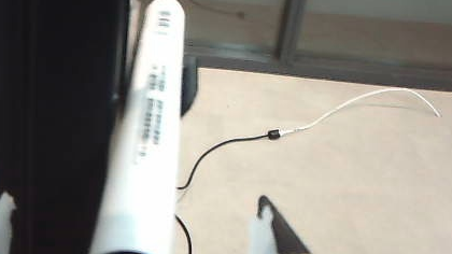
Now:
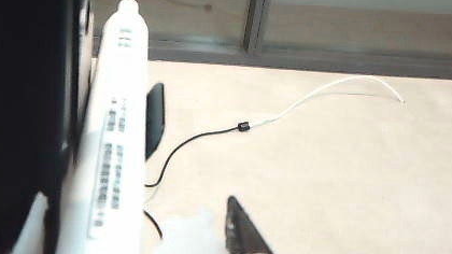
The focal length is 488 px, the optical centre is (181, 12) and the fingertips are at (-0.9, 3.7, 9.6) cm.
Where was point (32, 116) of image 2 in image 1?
[89, 68]
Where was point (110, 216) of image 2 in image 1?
[151, 150]
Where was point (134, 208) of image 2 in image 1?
[171, 148]
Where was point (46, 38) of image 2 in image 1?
[103, 2]
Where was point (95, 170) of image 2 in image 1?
[139, 116]
